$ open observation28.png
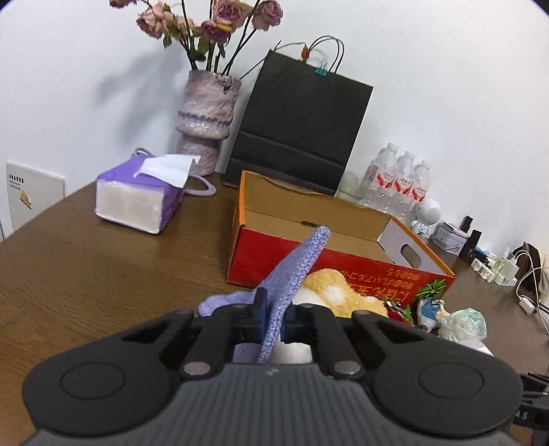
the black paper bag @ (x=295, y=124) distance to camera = 52.8 cm.
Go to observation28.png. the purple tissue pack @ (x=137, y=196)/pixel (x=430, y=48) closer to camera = The purple tissue pack @ (x=137, y=196).
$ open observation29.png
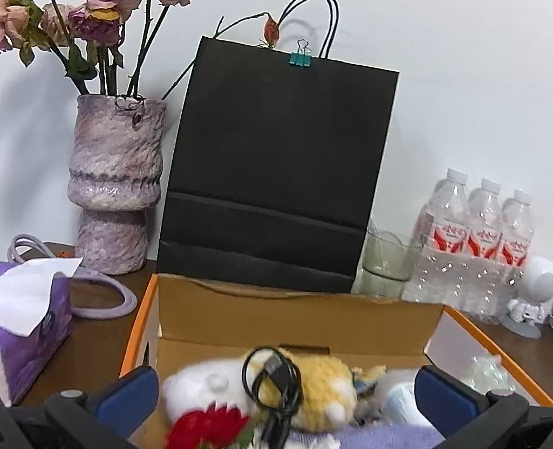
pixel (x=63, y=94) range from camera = 57.5 cm.
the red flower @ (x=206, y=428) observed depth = 18.0 cm.
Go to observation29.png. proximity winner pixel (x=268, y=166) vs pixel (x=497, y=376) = Pixel (x=497, y=376).
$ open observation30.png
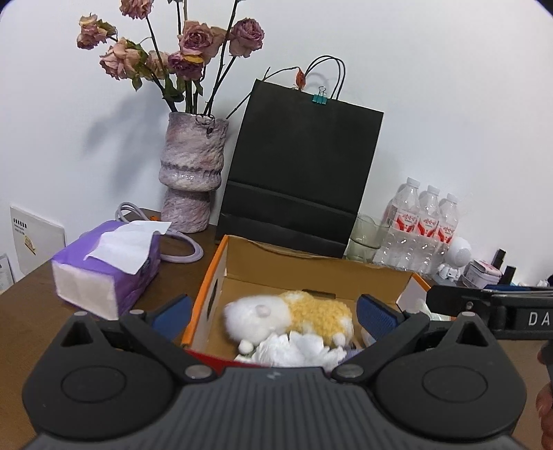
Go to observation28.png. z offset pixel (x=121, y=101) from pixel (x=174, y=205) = 21.5 cm.
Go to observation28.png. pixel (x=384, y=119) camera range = 61.5 cm.
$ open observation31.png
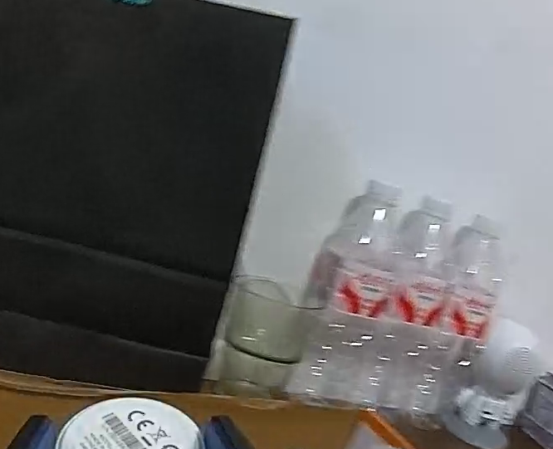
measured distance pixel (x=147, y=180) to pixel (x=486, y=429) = 46.1 cm.
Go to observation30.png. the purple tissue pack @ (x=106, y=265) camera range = 22.9 cm.
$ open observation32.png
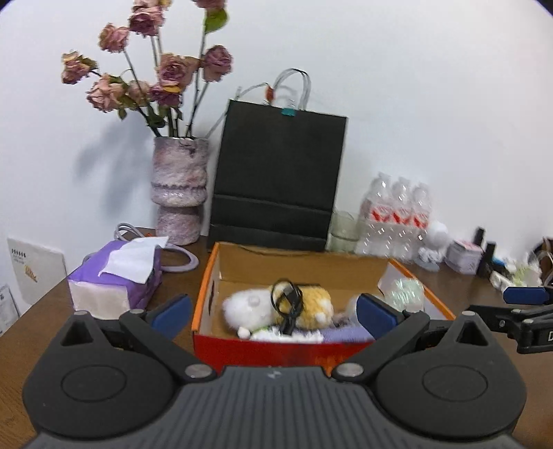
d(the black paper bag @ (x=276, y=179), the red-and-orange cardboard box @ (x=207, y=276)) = 27.8 cm.
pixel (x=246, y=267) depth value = 44.3 cm.
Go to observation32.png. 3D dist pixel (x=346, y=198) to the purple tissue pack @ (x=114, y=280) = 55.4 cm.
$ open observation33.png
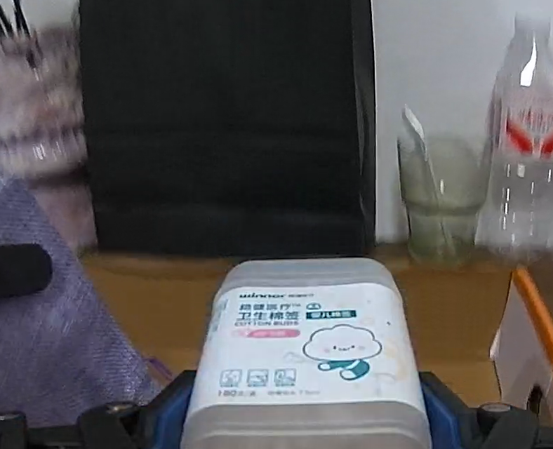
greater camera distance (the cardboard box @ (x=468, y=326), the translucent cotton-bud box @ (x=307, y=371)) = The cardboard box.
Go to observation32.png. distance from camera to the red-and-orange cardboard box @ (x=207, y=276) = 31.4 cm.
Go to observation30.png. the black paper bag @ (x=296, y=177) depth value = 46.9 cm.
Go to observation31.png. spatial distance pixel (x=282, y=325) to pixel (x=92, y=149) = 23.6 cm.
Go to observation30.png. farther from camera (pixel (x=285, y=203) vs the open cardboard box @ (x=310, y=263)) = Pixel (x=285, y=203).
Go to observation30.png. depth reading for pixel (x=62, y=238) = 67.4 cm.
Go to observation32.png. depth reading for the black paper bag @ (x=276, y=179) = 52.1 cm.
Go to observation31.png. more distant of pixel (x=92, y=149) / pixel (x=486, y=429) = Pixel (x=486, y=429).
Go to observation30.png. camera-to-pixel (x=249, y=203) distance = 48.5 cm.
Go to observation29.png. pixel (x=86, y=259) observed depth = 51.8 cm.
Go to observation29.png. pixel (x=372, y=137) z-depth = 47.0 cm.
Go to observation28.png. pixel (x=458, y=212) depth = 73.8 cm.
